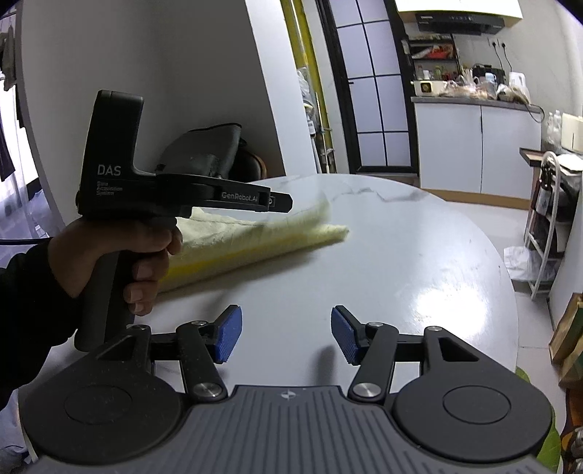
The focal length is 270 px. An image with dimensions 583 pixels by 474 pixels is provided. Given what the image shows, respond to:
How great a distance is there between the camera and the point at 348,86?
2152 mm

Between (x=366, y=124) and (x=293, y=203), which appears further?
(x=366, y=124)

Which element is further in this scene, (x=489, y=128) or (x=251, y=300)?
(x=489, y=128)

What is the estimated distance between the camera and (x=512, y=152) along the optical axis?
4.282 feet

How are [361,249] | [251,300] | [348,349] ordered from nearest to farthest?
[348,349], [251,300], [361,249]

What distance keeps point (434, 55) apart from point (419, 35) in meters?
0.222

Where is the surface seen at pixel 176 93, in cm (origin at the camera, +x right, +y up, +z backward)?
(-46.5, 63.3, -92.3)

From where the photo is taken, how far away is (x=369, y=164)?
251.8 cm

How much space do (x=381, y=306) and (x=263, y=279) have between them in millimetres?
108

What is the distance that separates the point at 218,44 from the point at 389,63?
1.822 m

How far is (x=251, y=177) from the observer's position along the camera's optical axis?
0.823 metres

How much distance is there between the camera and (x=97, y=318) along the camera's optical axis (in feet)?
0.486

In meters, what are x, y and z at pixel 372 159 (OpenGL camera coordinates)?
(0.819, 0.853, -2.476)

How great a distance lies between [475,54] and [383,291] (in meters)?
2.421

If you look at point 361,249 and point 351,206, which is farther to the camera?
point 351,206

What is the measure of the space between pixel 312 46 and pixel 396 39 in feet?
2.572

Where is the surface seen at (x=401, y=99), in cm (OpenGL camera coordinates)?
(99.6, 130.8, -199.7)

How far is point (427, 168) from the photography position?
175.5 cm

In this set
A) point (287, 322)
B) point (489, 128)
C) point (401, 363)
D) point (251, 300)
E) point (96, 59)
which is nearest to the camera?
point (401, 363)

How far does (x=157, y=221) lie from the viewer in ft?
0.556

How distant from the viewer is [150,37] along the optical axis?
77.0 cm

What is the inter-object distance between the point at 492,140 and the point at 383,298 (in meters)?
1.923

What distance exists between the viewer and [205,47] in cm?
75.6
